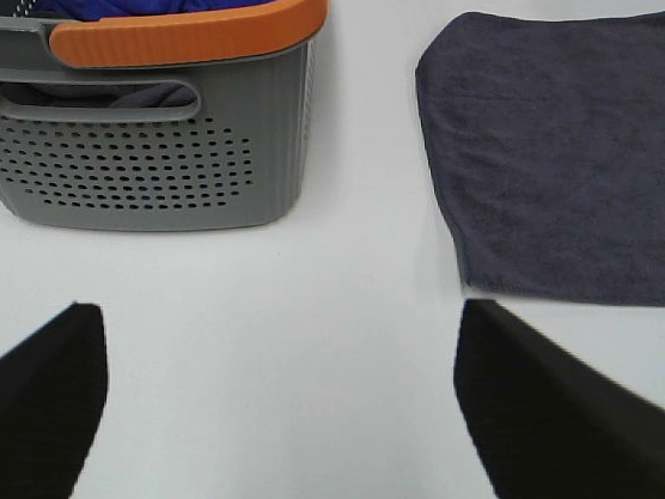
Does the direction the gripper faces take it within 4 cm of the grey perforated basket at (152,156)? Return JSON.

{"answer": false}

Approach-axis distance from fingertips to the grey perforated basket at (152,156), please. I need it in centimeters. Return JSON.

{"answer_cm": 25.6}

